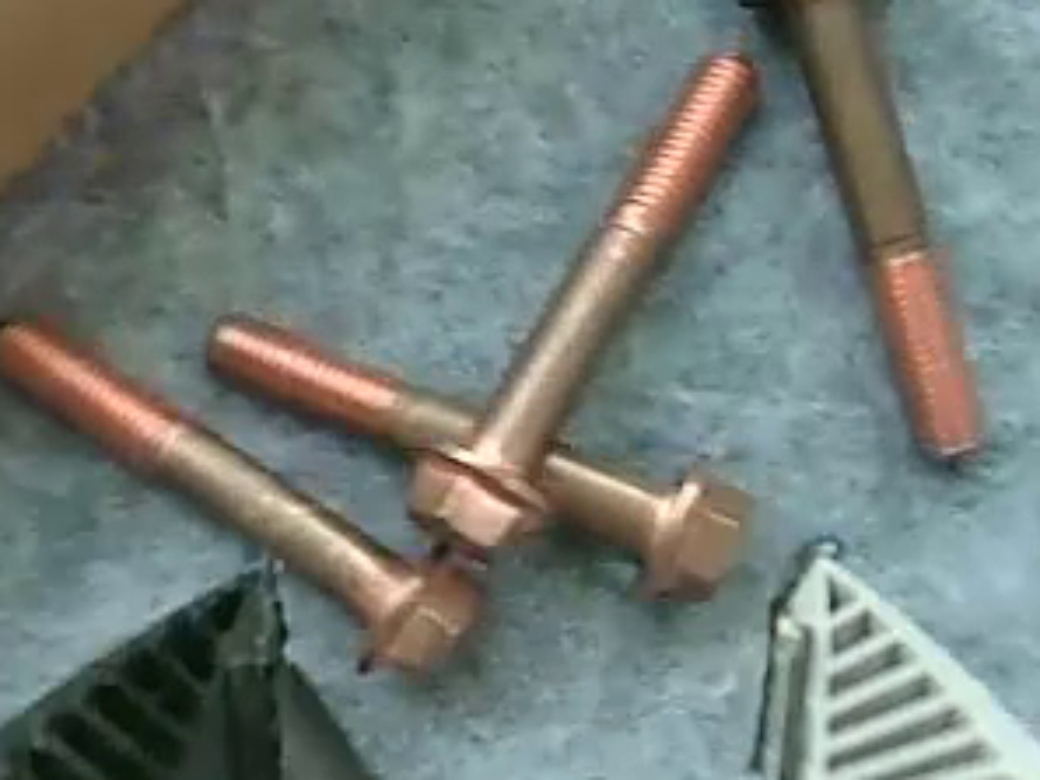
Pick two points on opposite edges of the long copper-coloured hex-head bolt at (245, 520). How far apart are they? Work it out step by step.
True span ≈ 7.0 cm
Opposite edges: (24, 393), (458, 643)
Span in pixels = √((458 − 24)² + (643 − 393)²) = 501 px
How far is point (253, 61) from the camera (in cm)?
22.1
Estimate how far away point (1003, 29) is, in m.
0.214
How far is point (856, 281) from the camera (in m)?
0.213
